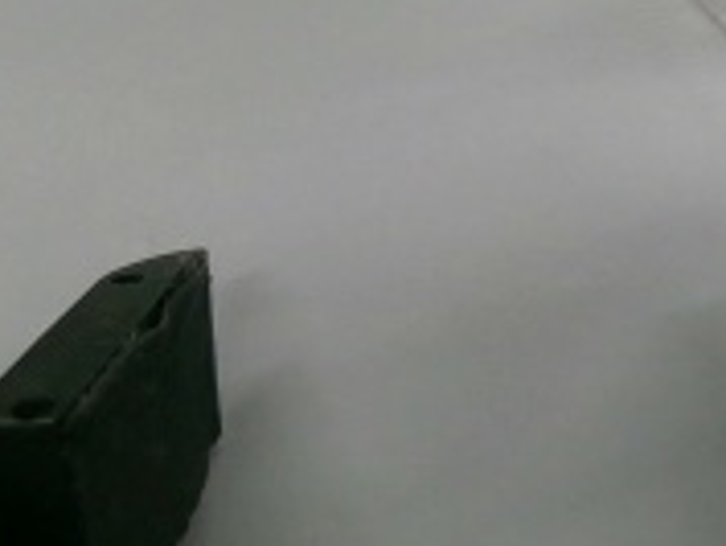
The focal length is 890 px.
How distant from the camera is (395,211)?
126 mm

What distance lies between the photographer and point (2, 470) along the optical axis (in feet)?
0.215

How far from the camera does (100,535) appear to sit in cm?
6.9

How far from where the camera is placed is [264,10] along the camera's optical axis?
0.148m

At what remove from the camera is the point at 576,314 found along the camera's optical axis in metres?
0.115

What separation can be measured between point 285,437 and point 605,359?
1.63 inches

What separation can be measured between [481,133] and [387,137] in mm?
14

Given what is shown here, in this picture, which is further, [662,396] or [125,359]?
[662,396]

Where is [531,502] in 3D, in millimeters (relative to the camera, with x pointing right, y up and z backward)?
(20, -27, -104)

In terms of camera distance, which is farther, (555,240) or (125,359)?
(555,240)

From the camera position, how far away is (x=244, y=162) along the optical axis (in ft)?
0.435

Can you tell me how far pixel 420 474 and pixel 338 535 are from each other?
0.039ft

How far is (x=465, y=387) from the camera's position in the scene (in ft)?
0.368

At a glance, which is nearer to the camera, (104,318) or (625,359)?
(104,318)

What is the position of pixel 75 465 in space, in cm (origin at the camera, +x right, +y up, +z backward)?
(-2.0, -1.4, -6.5)

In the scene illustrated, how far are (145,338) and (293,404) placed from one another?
3.7 centimetres

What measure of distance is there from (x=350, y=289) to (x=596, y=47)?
57 mm

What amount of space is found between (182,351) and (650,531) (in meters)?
0.057

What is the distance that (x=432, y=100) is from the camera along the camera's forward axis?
0.135 meters

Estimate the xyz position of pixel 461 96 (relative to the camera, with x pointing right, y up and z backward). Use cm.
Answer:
(1.5, 2.7, -13.5)

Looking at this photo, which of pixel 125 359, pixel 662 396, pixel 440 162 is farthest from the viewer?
pixel 440 162

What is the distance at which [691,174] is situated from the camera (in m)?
0.125

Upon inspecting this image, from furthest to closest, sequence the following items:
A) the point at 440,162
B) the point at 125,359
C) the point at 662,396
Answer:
the point at 440,162 > the point at 662,396 > the point at 125,359
